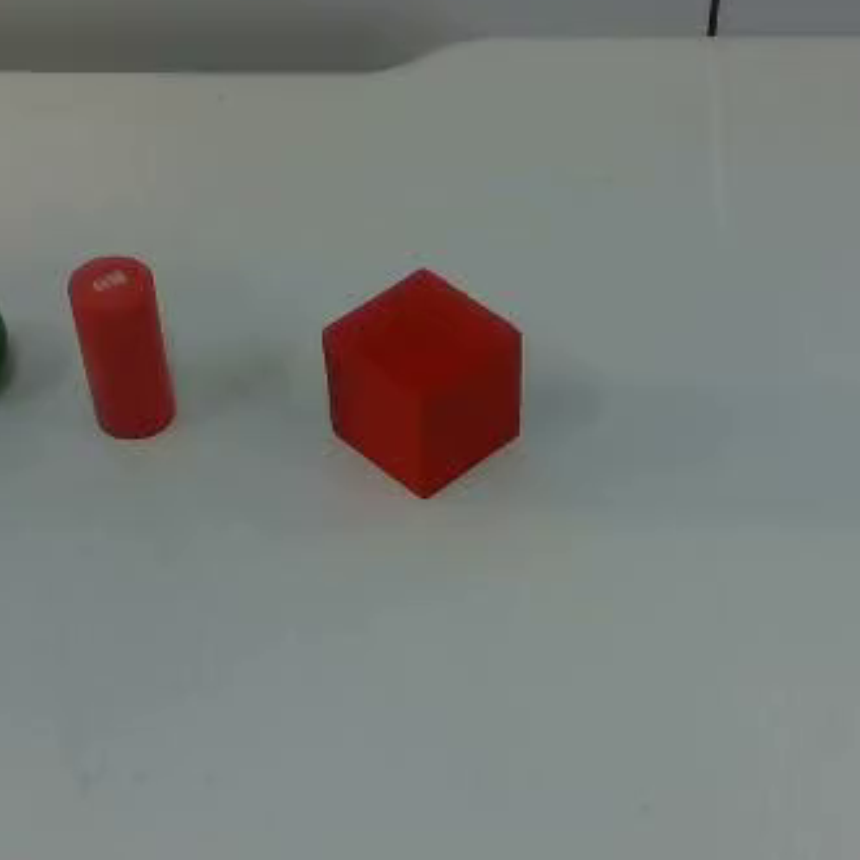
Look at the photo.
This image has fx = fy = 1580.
Operator: When the red cylinder is moved to the red cube located at (419,362), does it go right or left in the photo?
Robot: Right
Operator: Can you tell me if the red cube located at (419,362) is narrow enough for a gripper that opens to 10 cm? True or false?
Robot: True
Operator: Does the width of the red cylinder fall short of 7 cm? True or false?
Robot: True
